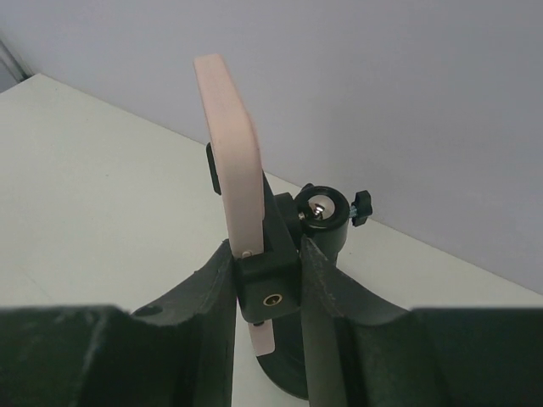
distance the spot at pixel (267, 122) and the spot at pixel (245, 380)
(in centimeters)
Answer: I get 24.8 cm.
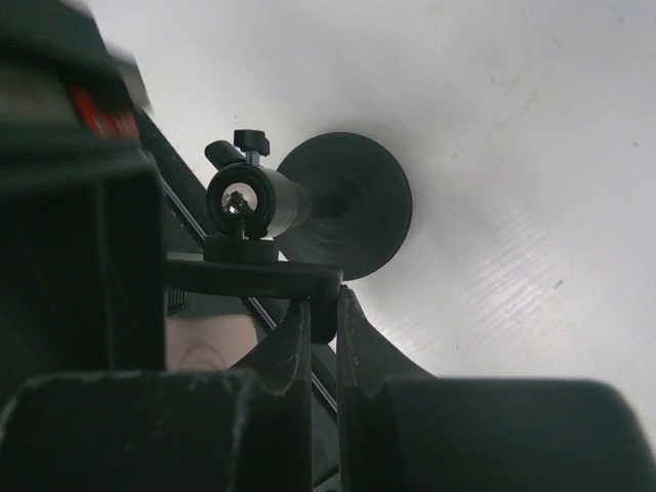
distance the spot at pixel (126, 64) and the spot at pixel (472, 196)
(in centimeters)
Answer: I get 25.4 cm.
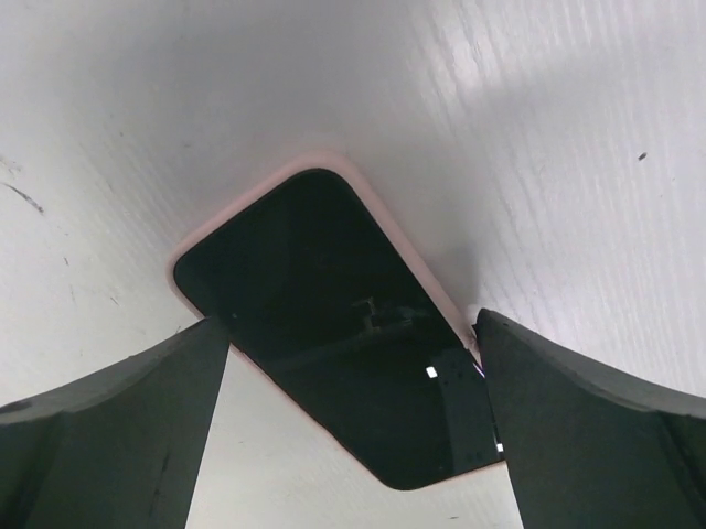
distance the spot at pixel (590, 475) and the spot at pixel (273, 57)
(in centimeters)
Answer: I get 12.2 cm.
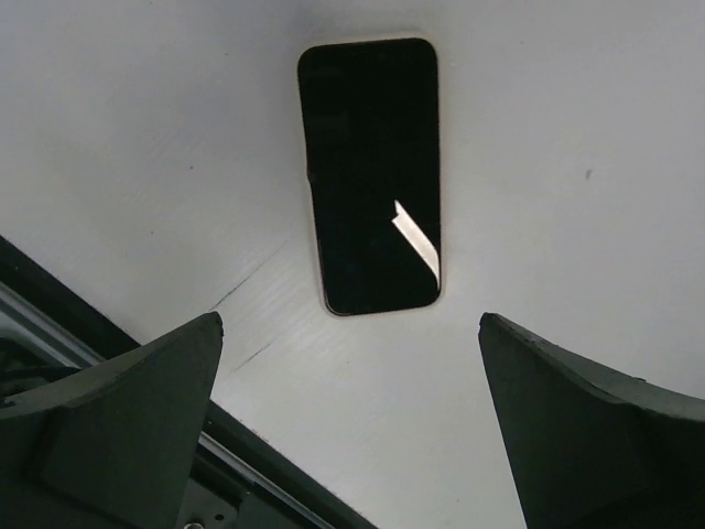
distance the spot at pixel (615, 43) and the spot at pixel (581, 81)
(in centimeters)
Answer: I get 2.3 cm.
